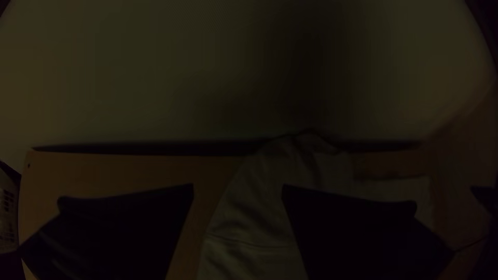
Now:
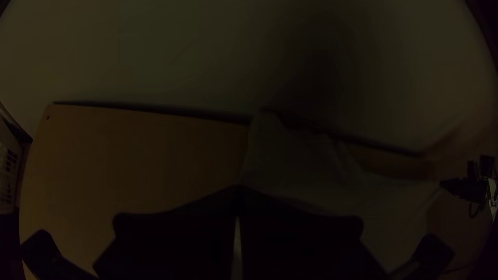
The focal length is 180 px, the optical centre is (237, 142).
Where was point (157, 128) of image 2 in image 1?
[122, 169]
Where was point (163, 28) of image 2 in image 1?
[101, 67]
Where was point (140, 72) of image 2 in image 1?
[96, 113]
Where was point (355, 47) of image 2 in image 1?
[328, 45]
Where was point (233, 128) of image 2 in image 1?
[198, 160]
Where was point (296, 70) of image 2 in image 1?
[260, 84]
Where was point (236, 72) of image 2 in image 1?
[190, 98]
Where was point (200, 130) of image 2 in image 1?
[164, 167]
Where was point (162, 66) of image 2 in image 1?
[113, 104]
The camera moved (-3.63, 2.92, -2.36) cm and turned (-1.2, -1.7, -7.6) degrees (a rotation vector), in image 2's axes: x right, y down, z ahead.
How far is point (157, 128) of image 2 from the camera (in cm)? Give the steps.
Same point in image 1: (122, 169)
Lens distortion: too large to triangulate
Estimated depth ≈ 21.6 cm
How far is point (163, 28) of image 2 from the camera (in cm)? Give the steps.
Same point in image 1: (101, 67)
Lens distortion: too large to triangulate
Estimated depth ≈ 14.7 cm
